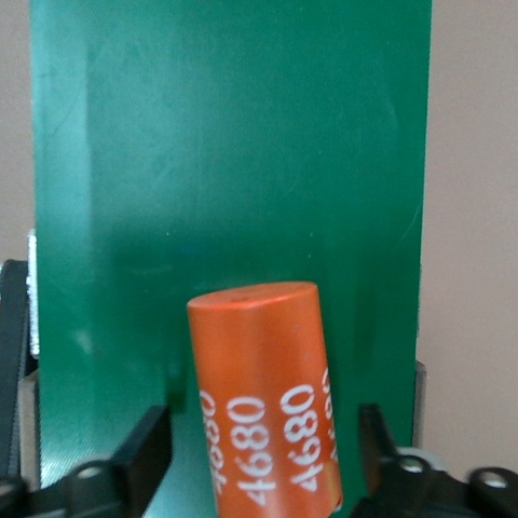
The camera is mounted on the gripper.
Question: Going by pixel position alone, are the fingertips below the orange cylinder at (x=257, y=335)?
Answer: Yes.

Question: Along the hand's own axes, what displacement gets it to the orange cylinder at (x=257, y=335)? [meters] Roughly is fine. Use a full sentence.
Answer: The fingertips will meet the orange cylinder after a gripper-frame move of 0.00m left, 0.04m up and 0.04m back.

